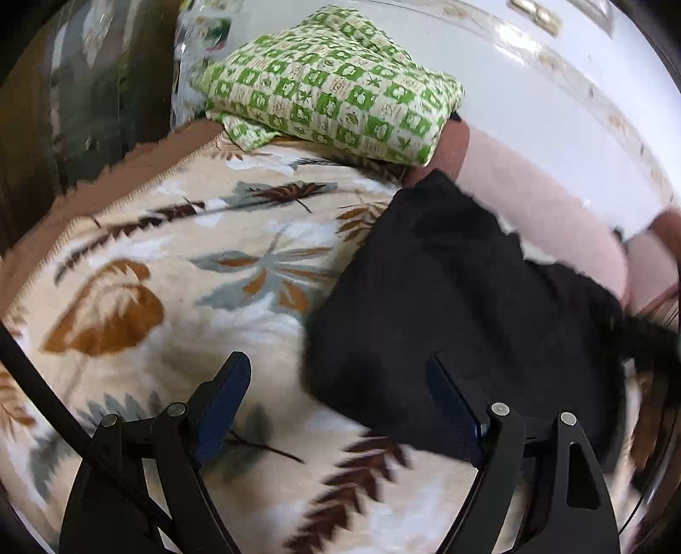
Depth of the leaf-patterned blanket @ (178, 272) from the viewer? 22.6 centimeters
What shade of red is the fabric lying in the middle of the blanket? It isn't red; it's black.
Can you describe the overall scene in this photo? A piece of black fabric lies on a cream blanket printed with brown and grey leaves. Behind it are a green and white checked pillow-like item and pink cushioning against a pale wall. Dark gripper fingers reach in from the bottom of the view.
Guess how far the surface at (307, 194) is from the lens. 38.2 centimeters
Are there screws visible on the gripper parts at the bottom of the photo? Yes, there are.
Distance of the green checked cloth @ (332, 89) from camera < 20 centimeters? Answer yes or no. no
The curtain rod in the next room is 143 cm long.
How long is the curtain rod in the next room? 143 cm
